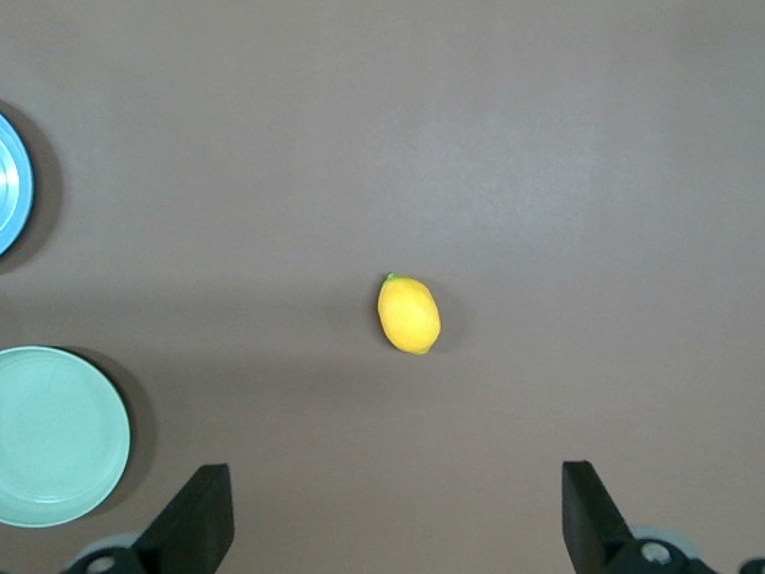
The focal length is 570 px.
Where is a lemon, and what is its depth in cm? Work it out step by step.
Pixel: (407, 310)
Edges: (409, 278), (409, 352)
Span in pixels = 352 − 278 = 74 px
Actual span ≈ 7.7 cm
Depth = focal length × actual span / span in pixels = 570 × 7.7 / 74 = 59.3 cm
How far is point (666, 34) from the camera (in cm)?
62.1
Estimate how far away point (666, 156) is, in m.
0.629
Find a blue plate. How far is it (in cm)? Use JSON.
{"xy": [0, 182], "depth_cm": 59.0}
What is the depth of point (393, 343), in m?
0.594
